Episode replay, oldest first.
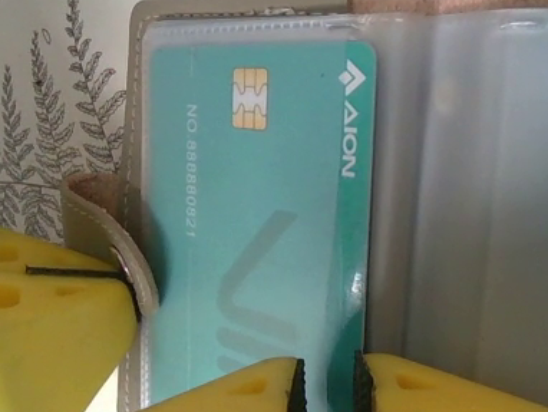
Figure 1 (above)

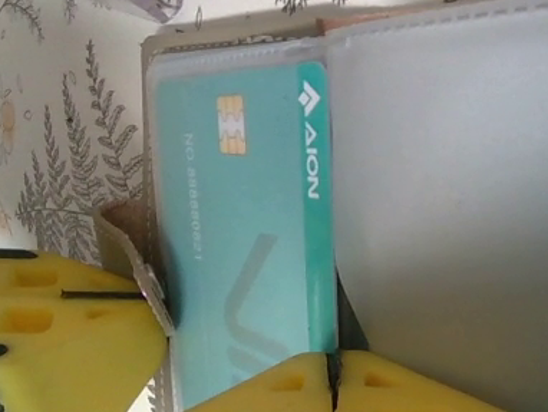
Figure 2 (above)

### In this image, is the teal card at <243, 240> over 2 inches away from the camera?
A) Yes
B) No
A) Yes

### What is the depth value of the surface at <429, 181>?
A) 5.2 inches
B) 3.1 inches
B) 3.1 inches

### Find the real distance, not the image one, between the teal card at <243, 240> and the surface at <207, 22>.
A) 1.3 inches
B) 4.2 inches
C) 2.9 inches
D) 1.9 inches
D) 1.9 inches

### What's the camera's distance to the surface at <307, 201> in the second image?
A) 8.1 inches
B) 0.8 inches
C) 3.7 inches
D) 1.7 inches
C) 3.7 inches

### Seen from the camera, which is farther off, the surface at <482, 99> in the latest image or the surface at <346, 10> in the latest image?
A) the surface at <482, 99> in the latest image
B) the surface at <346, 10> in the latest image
B) the surface at <346, 10> in the latest image

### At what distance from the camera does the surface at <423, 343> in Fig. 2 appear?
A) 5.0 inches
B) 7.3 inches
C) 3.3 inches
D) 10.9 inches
C) 3.3 inches

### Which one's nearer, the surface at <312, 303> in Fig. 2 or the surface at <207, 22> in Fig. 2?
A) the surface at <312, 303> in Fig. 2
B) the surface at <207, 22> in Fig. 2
A) the surface at <312, 303> in Fig. 2

